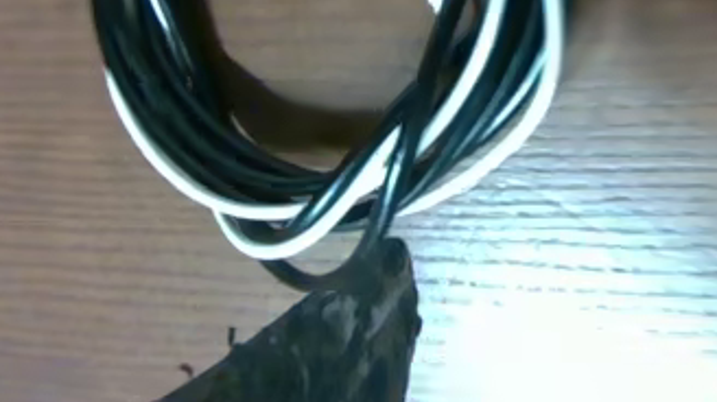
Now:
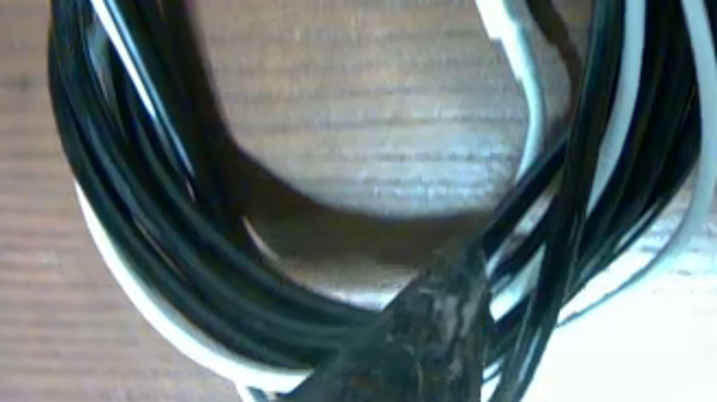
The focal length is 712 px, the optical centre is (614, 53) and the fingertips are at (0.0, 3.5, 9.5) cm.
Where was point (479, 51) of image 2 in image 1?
out of view
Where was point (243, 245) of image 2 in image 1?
[229, 128]
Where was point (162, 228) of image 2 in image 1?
[173, 112]
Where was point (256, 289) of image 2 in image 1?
[237, 154]
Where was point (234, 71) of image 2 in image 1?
out of view
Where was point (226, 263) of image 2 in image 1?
[217, 137]
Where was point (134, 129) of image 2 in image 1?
[152, 40]
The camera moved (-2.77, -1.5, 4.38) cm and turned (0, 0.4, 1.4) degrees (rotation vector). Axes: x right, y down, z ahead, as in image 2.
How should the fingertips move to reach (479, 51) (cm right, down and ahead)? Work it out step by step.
Match in image 1: out of view, so can't triangulate
Depth by eye: about 13.3 cm
Right of the camera = (x - centre x) * depth / focal length = (479 - 614) * 13.3 / 712 = -2.5 cm
Down from the camera = (y - centre y) * depth / focal length = (51 - 53) * 13.3 / 712 = 0.0 cm
From the fingertips = (right, down, depth) - fingertips = (-2.5, 0.0, 13.3) - (0.0, 3.5, 9.5) = (-2.5, -3.5, 3.8) cm
Between the fingers? no
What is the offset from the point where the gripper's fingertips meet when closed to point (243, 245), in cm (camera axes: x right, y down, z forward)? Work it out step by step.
Match in image 1: (229, 128)
Lens distortion: small
With the camera's turn undone = (229, 128) rotated by (0, -0.4, -1.4) degrees = (225, 138)
Parallax in y = 138 - 245 = -107 px
Pixels from centre = 138 - 53 = 85 px
Depth = (focal length * move down - pixels from centre * move ahead) / parallax = (712 * (-1.5) - 85 * 4.38) / (-107) = (-1068 - 372.3) / (-107) = -1440.3 / (-107) = 13.5 cm
Right of the camera = (x - centre x) * depth / focal length = (243 - 614) * 13.5 / 712 = -7.0 cm
Down from the camera = (y - centre y) * depth / focal length = (245 - 53) * 13.5 / 712 = 3.6 cm
From the fingertips = (right, down, depth) - fingertips = (-7.0, 3.6, 13.5) - (0.0, 3.5, 9.5) = (-7.0, 0.1, 4.0) cm
Between the fingers? no
